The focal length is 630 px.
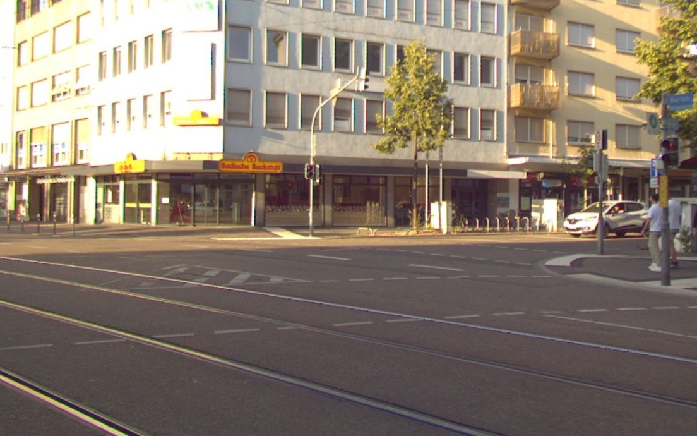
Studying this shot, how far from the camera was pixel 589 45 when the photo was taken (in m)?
38.9

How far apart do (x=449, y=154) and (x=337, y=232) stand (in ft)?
26.3

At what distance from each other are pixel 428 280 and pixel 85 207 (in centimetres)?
3177

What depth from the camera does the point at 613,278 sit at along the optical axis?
43.4 ft

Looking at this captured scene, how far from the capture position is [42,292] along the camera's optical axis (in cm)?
1035

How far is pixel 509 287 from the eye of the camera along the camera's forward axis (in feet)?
37.5

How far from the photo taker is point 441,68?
34862mm

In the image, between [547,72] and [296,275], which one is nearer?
[296,275]

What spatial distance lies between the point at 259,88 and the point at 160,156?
6008 mm

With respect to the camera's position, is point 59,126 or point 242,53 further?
point 59,126

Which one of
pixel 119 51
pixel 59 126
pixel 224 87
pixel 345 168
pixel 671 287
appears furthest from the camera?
pixel 59 126

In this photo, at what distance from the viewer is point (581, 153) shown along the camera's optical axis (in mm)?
38624

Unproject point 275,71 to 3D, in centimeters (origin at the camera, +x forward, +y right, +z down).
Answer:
(3140, -364, -715)

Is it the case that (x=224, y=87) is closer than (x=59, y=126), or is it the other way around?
(x=224, y=87)

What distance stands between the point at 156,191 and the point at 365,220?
10.7 metres

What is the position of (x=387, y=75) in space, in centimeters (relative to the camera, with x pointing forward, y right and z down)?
(3364, 215, -748)

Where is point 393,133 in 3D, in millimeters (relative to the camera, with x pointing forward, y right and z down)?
(30426, 2180, -4030)

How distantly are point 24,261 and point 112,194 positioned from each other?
21.3 metres

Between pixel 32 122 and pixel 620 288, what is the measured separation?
42.7 metres

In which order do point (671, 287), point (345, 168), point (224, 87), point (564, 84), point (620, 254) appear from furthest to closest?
point (564, 84) → point (345, 168) → point (224, 87) → point (620, 254) → point (671, 287)

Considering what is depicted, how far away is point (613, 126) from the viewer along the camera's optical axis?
39.5 metres

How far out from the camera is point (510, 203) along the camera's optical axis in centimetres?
3674

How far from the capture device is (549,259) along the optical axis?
713 inches
